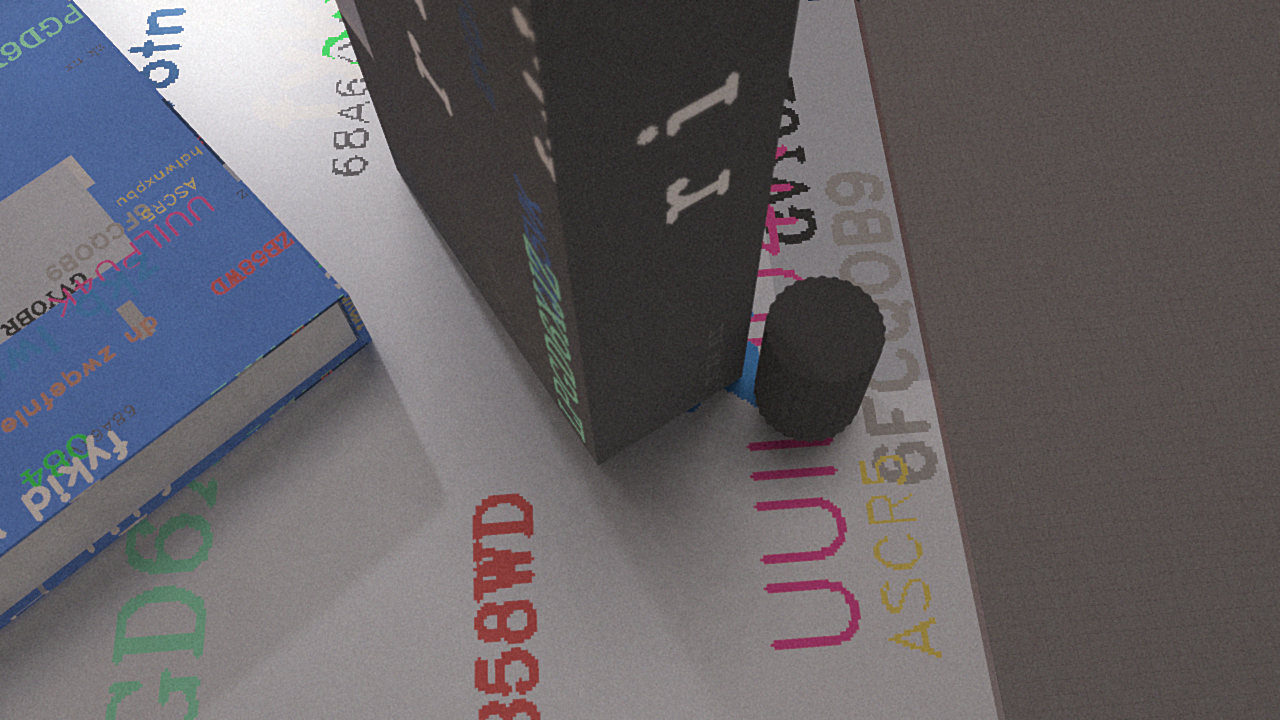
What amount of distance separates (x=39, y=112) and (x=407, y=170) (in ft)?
0.268

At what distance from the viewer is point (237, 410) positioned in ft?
0.780

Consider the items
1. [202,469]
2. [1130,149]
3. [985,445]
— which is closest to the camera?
[202,469]

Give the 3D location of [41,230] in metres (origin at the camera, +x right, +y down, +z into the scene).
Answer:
(-0.125, -0.027, 0.240)

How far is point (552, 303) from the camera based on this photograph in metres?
0.188

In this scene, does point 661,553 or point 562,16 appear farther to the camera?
point 661,553

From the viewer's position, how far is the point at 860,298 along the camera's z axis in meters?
0.221

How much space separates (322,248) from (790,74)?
0.120 m

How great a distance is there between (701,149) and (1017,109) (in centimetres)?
116.2

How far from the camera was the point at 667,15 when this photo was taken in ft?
0.427

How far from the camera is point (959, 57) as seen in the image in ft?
4.121

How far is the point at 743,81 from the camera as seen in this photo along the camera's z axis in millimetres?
151

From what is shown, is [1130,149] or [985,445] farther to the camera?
[1130,149]

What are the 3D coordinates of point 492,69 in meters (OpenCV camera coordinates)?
(-0.018, -0.036, 0.142)

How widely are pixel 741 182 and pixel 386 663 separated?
4.67 inches

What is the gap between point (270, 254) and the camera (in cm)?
23.7

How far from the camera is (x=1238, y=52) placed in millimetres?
1252
